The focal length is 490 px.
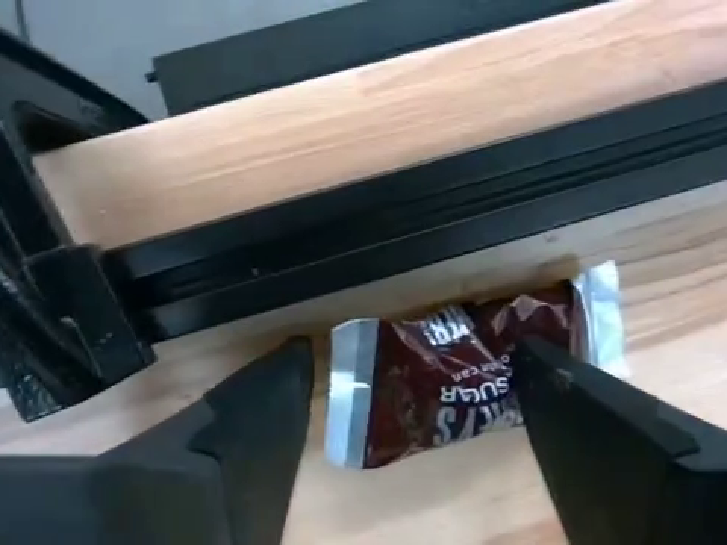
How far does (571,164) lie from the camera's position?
89 millimetres

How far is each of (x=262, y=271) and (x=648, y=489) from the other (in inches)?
2.67

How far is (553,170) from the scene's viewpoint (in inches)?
3.53

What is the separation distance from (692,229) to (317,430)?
0.321 feet

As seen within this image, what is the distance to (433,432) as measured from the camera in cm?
10.4

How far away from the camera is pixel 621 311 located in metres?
0.11

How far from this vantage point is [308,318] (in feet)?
0.35

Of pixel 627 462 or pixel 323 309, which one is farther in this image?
pixel 323 309

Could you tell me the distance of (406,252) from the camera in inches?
3.62

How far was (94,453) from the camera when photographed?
109mm

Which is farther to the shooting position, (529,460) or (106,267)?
(529,460)

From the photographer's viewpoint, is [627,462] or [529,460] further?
[529,460]

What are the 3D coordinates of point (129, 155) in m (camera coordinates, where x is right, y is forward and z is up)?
(-0.044, 0.093, 0.022)

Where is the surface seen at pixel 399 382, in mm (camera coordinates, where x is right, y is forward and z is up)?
(7, 103, -23)

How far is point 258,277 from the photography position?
8.9cm

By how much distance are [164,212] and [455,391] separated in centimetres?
6.8

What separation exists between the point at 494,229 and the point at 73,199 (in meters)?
0.08

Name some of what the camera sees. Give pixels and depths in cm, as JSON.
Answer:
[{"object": "dark-wrapped candy bar", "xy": [471, 383], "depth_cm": 10.4}, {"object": "black frame rail", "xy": [464, 197], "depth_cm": 8.9}]
